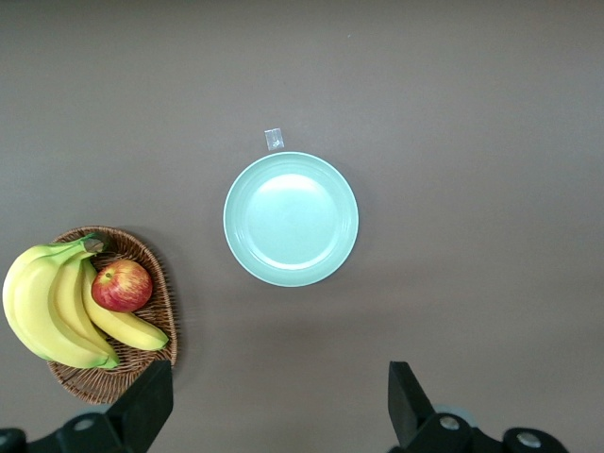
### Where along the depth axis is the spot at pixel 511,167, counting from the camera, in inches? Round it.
Approximately 21 inches

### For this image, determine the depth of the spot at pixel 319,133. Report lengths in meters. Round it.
Approximately 0.55 meters

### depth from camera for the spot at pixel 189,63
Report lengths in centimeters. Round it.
Approximately 54 centimeters

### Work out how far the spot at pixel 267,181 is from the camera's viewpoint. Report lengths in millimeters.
Approximately 549 millimeters

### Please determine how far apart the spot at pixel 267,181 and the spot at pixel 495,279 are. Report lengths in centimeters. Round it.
Approximately 38 centimeters

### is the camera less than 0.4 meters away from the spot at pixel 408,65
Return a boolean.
False

